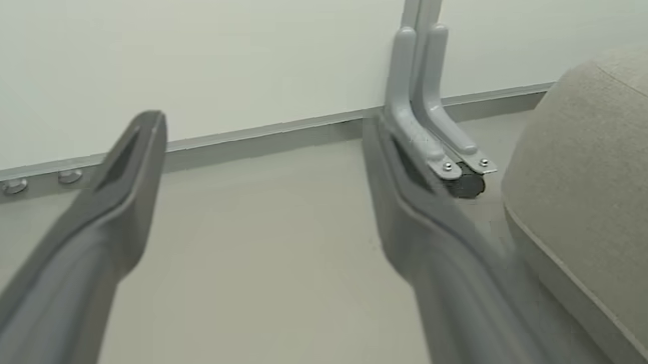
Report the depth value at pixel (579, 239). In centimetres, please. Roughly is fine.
59 cm
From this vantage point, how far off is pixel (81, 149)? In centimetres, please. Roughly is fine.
72 cm
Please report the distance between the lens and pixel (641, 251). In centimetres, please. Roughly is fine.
52 cm
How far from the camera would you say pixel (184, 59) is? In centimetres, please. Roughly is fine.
70 cm
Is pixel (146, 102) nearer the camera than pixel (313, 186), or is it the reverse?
pixel (146, 102)
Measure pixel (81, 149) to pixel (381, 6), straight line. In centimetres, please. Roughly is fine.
53 cm
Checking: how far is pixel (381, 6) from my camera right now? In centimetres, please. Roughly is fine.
79 cm
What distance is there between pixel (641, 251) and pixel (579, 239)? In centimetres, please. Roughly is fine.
7 cm
